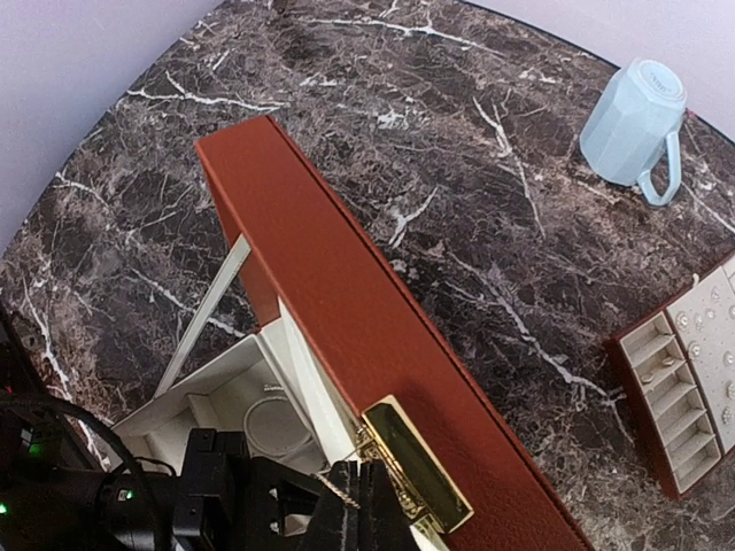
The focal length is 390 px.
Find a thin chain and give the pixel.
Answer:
(334, 490)

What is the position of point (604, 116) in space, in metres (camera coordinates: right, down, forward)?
(0.220, -0.142, 0.281)

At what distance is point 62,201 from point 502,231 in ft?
1.768

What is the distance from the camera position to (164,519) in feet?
0.498

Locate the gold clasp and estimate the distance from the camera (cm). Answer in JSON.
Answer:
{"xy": [416, 459], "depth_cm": 8.4}

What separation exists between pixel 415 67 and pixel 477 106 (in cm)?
8.9

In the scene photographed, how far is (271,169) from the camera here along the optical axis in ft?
0.402

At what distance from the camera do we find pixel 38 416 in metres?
0.176

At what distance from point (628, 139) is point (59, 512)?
45.8cm

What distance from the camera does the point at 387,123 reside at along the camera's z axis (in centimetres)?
37.8

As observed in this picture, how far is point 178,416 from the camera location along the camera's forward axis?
0.298 m

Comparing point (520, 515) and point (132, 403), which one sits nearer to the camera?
point (520, 515)

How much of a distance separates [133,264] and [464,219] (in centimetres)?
33.4

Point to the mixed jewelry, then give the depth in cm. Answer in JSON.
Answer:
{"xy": [685, 319], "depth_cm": 24.9}

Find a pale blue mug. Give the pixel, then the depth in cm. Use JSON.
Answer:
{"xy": [632, 121], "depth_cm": 25.3}

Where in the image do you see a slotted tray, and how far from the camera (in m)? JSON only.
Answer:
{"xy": [655, 390], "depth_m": 0.245}

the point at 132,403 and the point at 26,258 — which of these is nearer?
the point at 132,403

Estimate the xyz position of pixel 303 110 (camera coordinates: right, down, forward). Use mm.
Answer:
(-58, -180, 400)

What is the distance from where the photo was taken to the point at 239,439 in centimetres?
18.3

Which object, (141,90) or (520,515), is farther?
(141,90)

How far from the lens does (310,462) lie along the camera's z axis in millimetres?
284

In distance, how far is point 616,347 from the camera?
10.32 inches
